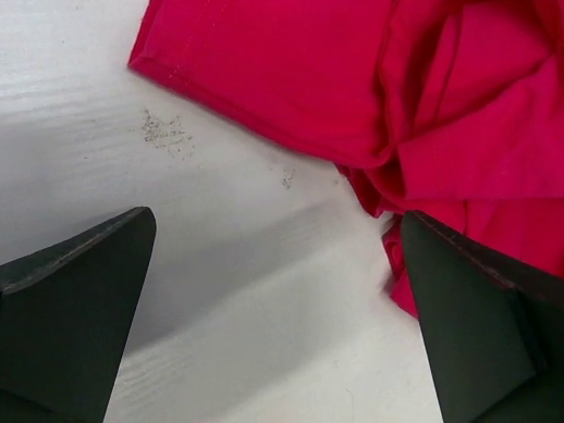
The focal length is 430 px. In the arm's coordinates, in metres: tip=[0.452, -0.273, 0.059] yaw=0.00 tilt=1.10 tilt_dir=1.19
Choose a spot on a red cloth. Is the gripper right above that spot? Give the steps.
Red cloth: at (465, 72)
Spot straight below the gripper: (238, 215)
Offset right in the image ≈ 0.093 m
Offset up in the image ≈ 0.066 m
Image right, in the arm's axes = (cos(yaw), sin(yaw)) = (cos(0.00), sin(0.00)) = (1.000, 0.000)
Image up, in the arm's axes = (-sin(yaw), cos(yaw)) = (0.000, 1.000)
Move = offset right × image right + offset up × image up = 0.093 × (1.000, 0.000) + 0.066 × (0.000, 1.000) = (0.093, 0.066) m
Goal = tip + move = (0.452, -0.273) + (0.093, 0.066) = (0.545, -0.207) m
Distance to move = √(0.093² + 0.066²) = 0.114 m
Lined up (within 0.02 m)? 0.114 ≥ 0.02, so no
